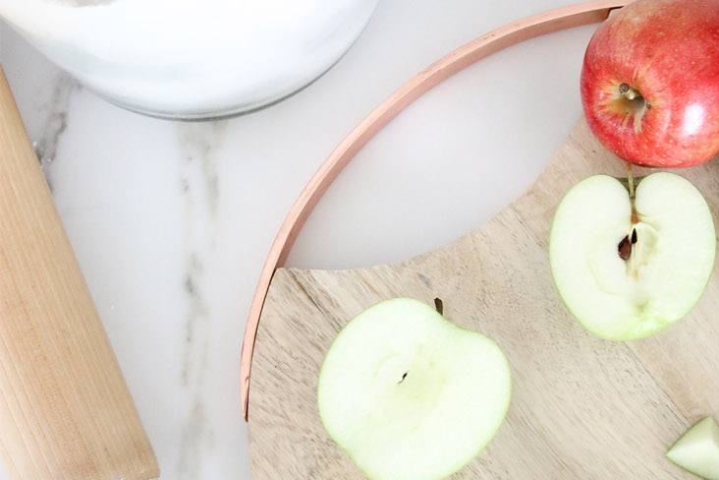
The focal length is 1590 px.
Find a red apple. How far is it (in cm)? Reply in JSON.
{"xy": [674, 77], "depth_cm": 61.9}
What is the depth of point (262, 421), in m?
0.658
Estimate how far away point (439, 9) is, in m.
0.711
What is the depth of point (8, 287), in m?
0.634
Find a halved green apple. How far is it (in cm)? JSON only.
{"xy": [411, 392], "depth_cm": 64.1}
